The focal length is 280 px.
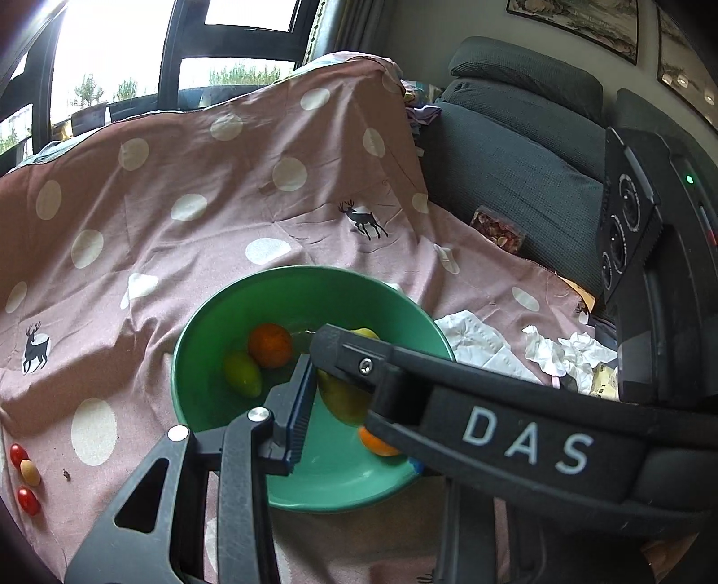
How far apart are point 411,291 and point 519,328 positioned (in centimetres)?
18.9

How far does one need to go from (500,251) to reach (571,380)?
1.012ft

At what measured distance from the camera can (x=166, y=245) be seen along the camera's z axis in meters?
0.330

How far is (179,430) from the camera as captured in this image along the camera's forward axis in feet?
0.217

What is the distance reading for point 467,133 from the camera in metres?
0.615

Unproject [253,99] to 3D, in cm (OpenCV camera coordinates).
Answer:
(-22.8, -41.6, 45.0)

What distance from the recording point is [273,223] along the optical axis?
0.438 m

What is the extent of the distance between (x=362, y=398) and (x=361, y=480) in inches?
4.78

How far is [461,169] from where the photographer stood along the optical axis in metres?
0.597

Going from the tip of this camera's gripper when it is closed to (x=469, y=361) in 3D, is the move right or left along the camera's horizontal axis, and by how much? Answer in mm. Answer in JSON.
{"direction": "right", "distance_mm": 130}

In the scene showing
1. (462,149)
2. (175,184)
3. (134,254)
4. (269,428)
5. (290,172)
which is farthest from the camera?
(462,149)

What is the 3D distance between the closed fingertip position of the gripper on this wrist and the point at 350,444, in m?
0.117

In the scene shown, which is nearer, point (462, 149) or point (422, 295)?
point (422, 295)

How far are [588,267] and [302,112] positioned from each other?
0.697m

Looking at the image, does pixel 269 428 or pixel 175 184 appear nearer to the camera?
pixel 269 428

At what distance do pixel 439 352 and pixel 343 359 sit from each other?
139mm

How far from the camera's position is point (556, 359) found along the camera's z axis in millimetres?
297

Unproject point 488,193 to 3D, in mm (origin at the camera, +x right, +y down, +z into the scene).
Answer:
(300, -233, 562)

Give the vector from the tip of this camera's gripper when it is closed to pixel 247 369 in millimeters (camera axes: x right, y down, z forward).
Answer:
(-93, 28, 79)

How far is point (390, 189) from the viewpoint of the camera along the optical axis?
1.718 ft

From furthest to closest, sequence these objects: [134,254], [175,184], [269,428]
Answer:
[175,184] > [134,254] > [269,428]

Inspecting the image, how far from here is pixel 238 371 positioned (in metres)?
0.206

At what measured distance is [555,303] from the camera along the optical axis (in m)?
0.471

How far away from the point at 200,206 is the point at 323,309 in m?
0.310

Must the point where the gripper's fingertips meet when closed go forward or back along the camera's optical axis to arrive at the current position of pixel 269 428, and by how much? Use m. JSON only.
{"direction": "back", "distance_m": 0.056}

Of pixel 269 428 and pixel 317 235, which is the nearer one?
pixel 269 428

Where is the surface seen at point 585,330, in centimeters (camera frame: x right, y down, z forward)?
(44.4, 7.2, 40.4)
